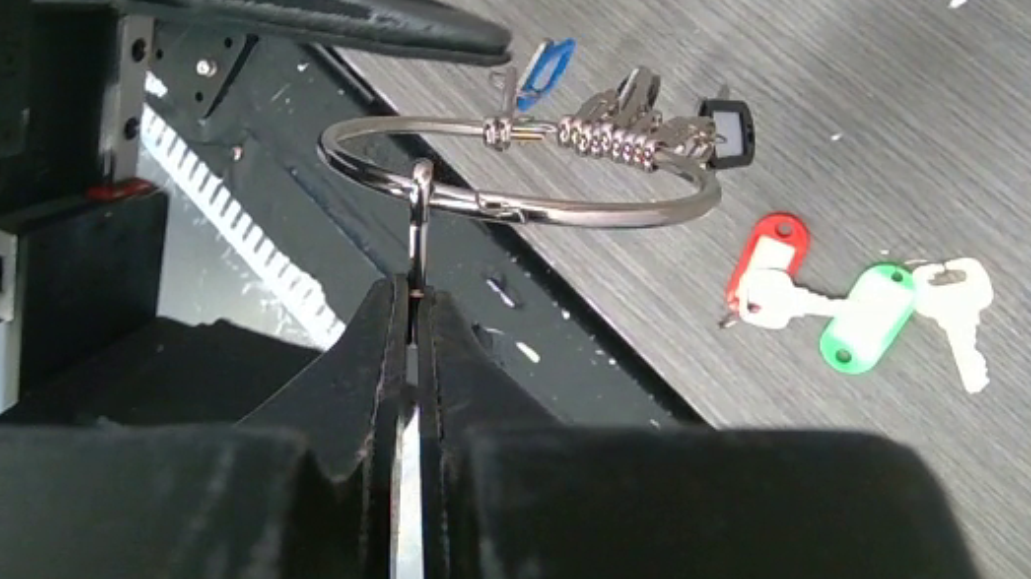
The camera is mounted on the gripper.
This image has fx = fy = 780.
Question: What length does the green key located at x=854, y=339 have in cm?
Answer: 4.9

Question: Camera distance of the green key located at x=854, y=339 in cm?
Answer: 30.9

